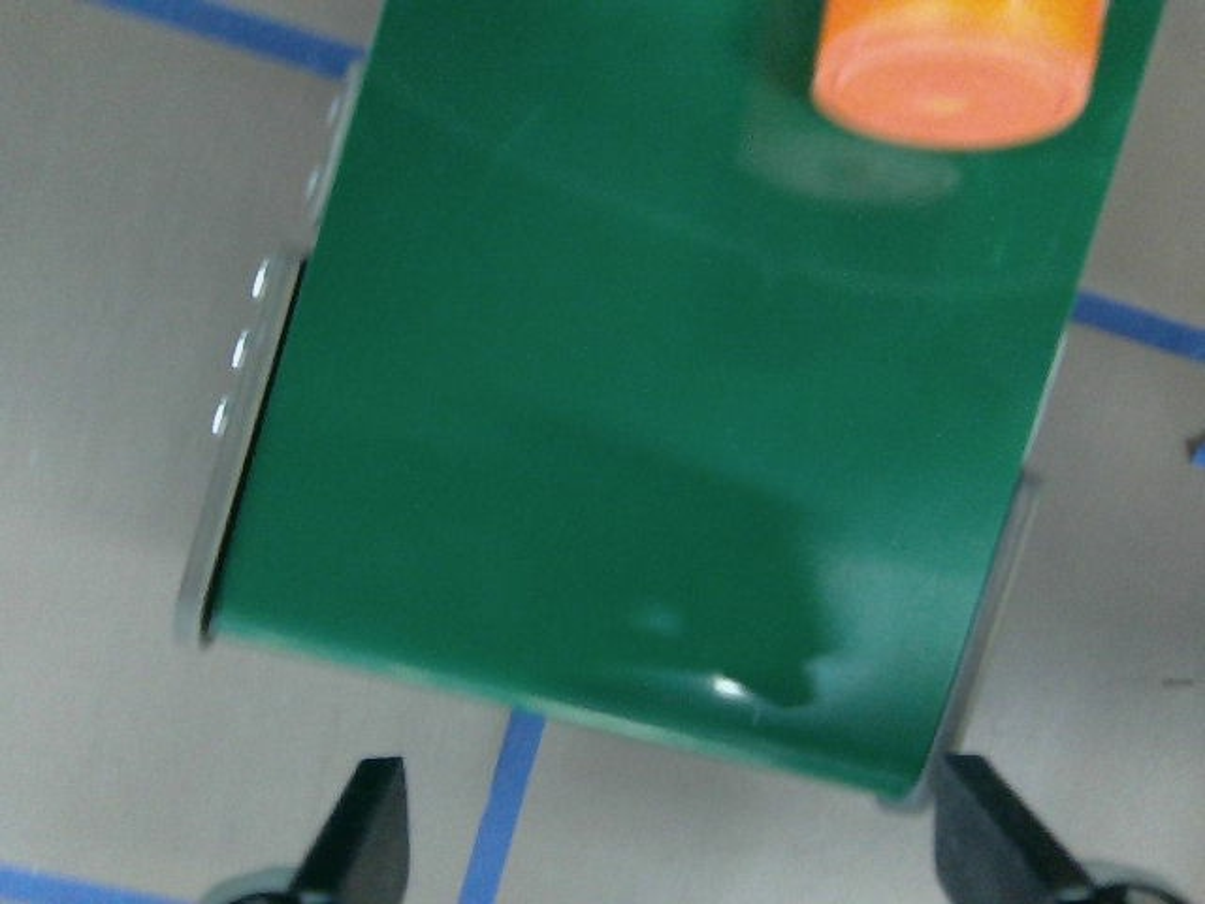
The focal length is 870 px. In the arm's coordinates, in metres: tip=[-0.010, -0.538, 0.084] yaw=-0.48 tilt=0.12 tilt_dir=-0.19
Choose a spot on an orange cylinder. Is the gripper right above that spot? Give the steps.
Orange cylinder: pixel (923, 74)
Going straight down, the gripper lands at: (659, 734)
Offset right in the picture ≈ 0.047 m
Offset up in the picture ≈ 0.126 m
Picture right, in the arm's axes = (cos(yaw), sin(yaw)) = (cos(-0.48), sin(-0.48)) = (0.887, -0.462)
Picture up, in the arm's axes = (-sin(yaw), cos(yaw)) = (0.462, 0.887)
Move = offset right × picture right + offset up × picture up = 0.047 × (0.887, -0.462) + 0.126 × (0.462, 0.887) = (0.100, 0.090) m
Target = tip + move = (-0.010, -0.538) + (0.100, 0.090) = (0.090, -0.448) m
Length of the move = √(0.100² + 0.090²) = 0.135 m
Lined up (within 0.02 m)? 0.135 ≥ 0.02, so no
